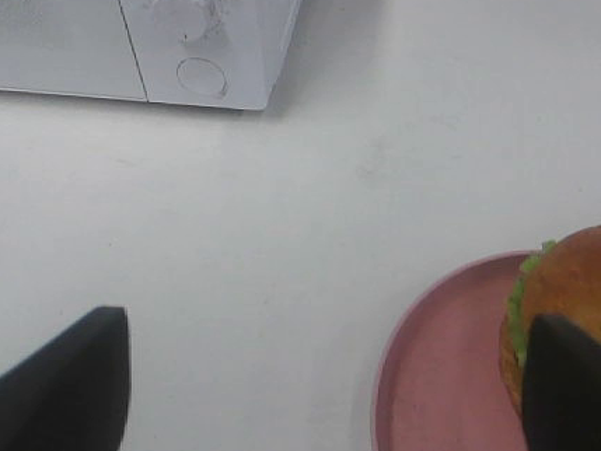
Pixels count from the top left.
**Question:** Work out how far the spot at pixel [502, 237] is from the camera's viewpoint. [millimetres]
**Answer:** 456 mm

**Question:** Say how far the spot at pixel [596, 231] is from the spot at pixel [251, 268]. [millimetres]
**Answer:** 209 mm

**Question:** Of the two, the spot at pixel [27, 53] and the spot at pixel [353, 24], which one is farther back?
**Answer:** The spot at pixel [353, 24]

**Question:** Between the spot at pixel [493, 366] and the spot at pixel [485, 105], what's closest to the camera?
**Answer:** The spot at pixel [493, 366]

**Question:** does the spot at pixel [251, 268] sit further than 300 mm away from the lens
Yes or no?
**Answer:** Yes

**Question:** Could you estimate how far the spot at pixel [596, 231] is from the camera (millimetres)?
**Answer:** 353 mm

